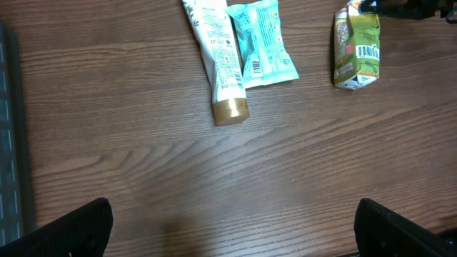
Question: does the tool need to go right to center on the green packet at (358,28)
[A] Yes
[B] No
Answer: [A] Yes

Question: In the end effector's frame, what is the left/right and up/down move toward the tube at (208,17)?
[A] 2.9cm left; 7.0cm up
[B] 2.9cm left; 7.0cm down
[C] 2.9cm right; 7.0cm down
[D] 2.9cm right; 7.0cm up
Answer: [A] 2.9cm left; 7.0cm up

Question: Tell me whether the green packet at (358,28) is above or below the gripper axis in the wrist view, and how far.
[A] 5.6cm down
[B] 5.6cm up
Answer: [B] 5.6cm up

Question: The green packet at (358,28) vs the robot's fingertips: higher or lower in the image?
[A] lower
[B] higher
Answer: [B] higher

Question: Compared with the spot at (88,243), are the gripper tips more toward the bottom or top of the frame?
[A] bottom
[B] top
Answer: [B] top

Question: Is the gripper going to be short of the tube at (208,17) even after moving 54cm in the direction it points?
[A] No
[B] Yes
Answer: [A] No

